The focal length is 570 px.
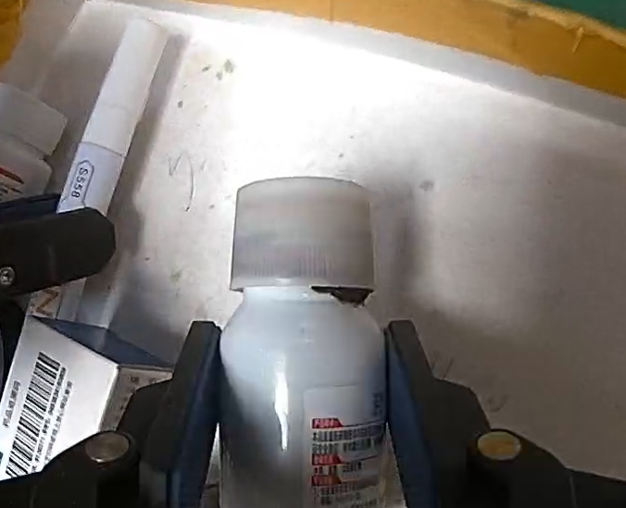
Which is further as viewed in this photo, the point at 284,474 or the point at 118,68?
the point at 118,68

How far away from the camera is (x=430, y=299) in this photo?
0.14 m

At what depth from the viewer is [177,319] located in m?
0.16

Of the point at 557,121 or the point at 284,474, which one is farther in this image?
the point at 557,121

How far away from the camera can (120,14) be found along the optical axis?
182mm

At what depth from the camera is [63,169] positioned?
177 mm

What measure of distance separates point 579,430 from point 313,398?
0.214 ft

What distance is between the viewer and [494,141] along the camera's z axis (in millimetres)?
133

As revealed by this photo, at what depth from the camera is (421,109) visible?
0.14 meters

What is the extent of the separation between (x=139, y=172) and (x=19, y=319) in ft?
0.20

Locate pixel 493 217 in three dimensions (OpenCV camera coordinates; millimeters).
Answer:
(43, -8, 132)

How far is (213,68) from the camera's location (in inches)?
6.57

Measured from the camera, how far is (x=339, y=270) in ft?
0.35

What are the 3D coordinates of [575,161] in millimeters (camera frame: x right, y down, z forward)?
(63, -21, 125)

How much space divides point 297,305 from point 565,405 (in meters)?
0.07

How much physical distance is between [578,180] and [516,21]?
4.2cm

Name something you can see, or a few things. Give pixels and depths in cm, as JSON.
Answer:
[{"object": "ribbed cap", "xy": [303, 237], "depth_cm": 10.5}]
